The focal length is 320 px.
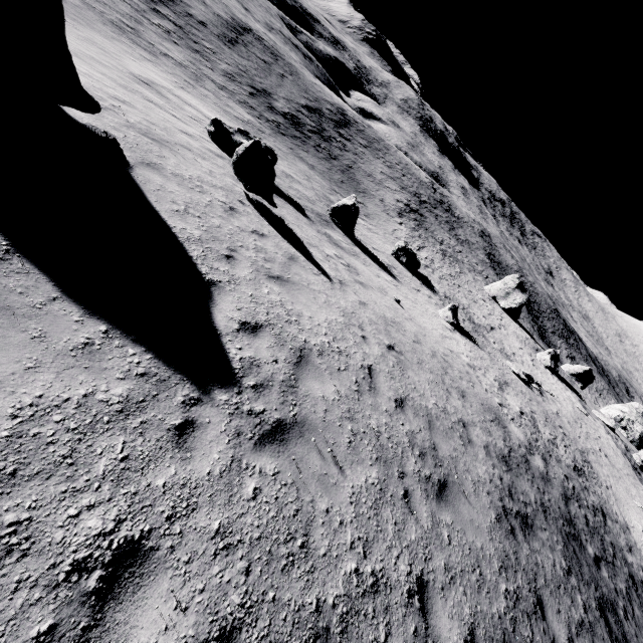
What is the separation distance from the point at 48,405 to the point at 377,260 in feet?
68.5

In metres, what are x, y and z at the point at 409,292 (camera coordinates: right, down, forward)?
(5.82, -1.90, 21.30)

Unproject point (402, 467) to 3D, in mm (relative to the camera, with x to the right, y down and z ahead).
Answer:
(1552, 2804, 6168)

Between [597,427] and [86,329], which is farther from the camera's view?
[597,427]

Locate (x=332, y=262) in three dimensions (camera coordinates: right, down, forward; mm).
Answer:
(409, -2277, 12453)

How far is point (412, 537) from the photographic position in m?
5.20

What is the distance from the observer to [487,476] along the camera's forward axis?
8539mm

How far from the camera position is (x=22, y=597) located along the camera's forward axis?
2.24 metres

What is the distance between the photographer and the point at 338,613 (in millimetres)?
3631

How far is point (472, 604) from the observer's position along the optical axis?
5199 millimetres

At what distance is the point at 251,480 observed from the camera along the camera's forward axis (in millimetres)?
3904

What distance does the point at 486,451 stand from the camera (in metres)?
9.55

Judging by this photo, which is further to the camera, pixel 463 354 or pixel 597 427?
pixel 597 427

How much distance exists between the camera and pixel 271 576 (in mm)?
3391

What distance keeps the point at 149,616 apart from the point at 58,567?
2.65 feet

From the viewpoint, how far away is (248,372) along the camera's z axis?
16.5 feet

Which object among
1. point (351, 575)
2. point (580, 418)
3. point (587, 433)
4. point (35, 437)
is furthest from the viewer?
point (580, 418)

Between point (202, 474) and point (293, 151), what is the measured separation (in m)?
34.6

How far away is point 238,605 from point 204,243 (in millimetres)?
5846

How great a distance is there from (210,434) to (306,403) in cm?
187

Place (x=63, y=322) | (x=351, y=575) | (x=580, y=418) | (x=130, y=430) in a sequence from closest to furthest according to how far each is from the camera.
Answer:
(x=130, y=430)
(x=63, y=322)
(x=351, y=575)
(x=580, y=418)

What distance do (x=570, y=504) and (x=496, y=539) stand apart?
7.89 metres

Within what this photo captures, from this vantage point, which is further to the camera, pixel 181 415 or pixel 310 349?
pixel 310 349
